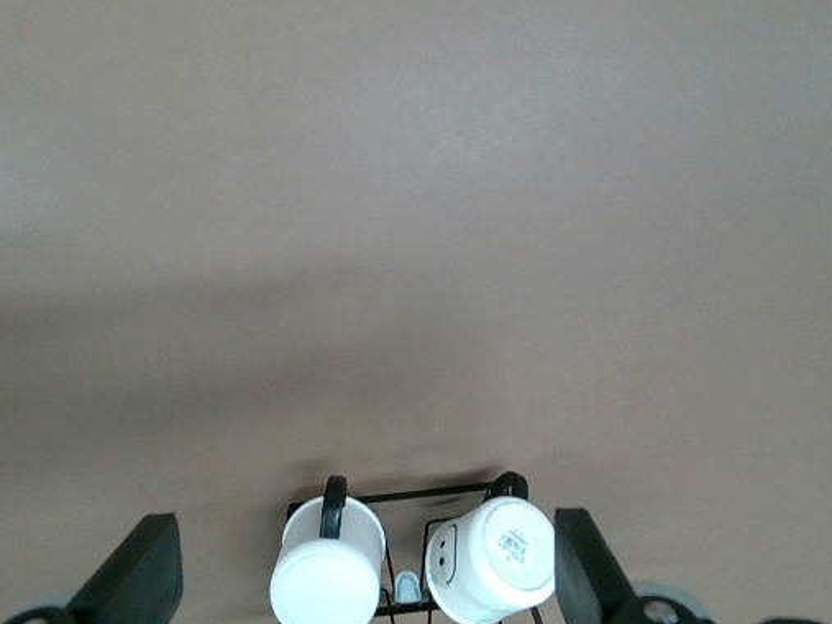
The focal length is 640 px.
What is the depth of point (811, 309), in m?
0.628
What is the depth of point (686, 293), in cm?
62.0
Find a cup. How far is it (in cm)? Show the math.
Location: (325, 590)
Edge pixels: (282, 548), (379, 573)
Size in the image = √((379 - 282)² + (573 - 548)²) = 100 px
Actual size ≈ 7.9 cm
Distance = focal length × actual size / size in the image = 640 × 7.9 / 100 = 50.6 cm
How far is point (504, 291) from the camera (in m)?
0.611
